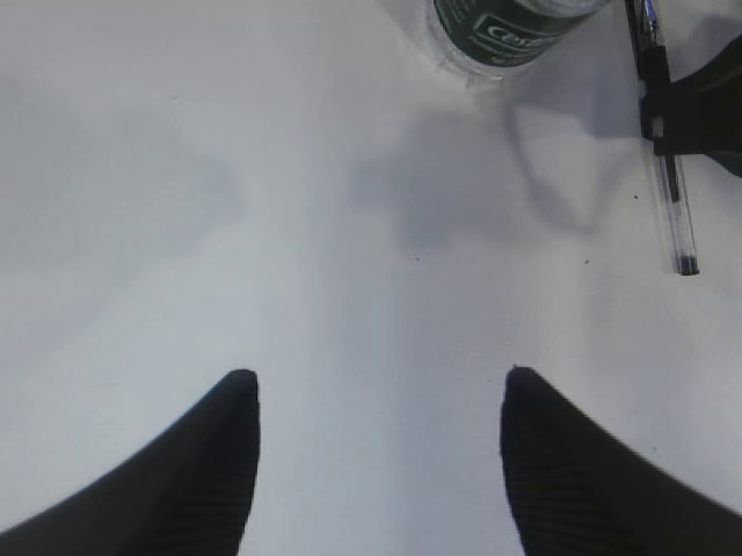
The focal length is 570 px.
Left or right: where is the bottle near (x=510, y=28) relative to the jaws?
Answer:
Right
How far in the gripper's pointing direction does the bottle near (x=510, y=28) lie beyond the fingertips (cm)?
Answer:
12.1 cm
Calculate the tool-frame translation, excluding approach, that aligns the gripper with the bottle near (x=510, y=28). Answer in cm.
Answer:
4.7 cm right, 7.6 cm up
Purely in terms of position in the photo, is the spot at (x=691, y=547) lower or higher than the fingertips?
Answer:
Lower
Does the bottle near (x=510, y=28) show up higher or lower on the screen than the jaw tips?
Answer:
Higher
